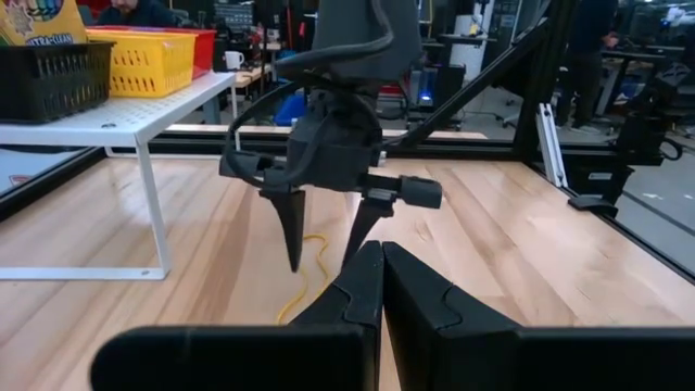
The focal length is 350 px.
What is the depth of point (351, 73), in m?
0.207
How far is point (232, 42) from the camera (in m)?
2.074
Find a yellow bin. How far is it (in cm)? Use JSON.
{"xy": [150, 54], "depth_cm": 33.2}
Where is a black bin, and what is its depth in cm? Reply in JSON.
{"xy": [54, 76], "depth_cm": 25.9}
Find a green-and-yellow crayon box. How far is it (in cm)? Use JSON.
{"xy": [39, 22], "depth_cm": 25.5}
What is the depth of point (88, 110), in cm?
29.7
